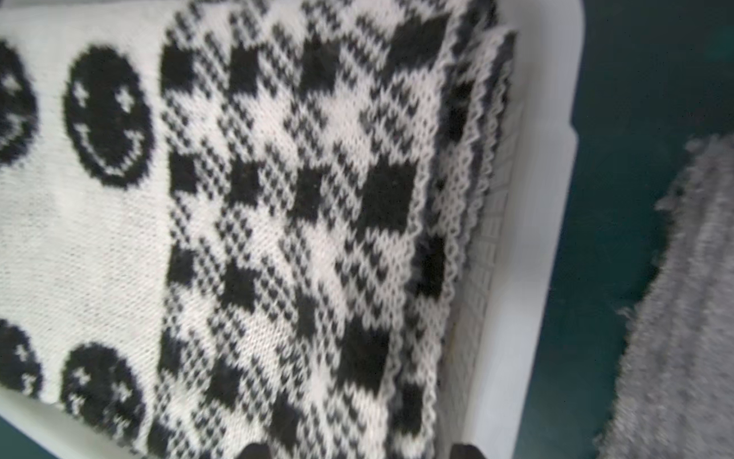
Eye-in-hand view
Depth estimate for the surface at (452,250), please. Judging by eye, the surface at (452,250) is 12.6 cm from the camera.
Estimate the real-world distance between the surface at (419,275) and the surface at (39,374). The vector from the surface at (419,275) to the surface at (39,374) has a length of 22.6 cm.
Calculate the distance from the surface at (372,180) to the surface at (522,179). A straight line from the surface at (372,180) to the surface at (522,179) would be 5.6 cm long.
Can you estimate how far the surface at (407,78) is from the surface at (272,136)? The distance separating the surface at (272,136) and the surface at (407,78) is roughly 5.5 cm.
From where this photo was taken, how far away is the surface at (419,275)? In this image, the depth of the surface at (419,275) is roughly 12.8 cm.
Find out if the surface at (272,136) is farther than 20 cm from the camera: no
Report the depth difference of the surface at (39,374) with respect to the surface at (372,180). The depth gap between the surface at (372,180) and the farther surface at (39,374) is 7.0 cm.
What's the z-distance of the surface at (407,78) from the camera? Along the camera's viewing axis, the surface at (407,78) is 12.9 cm out.
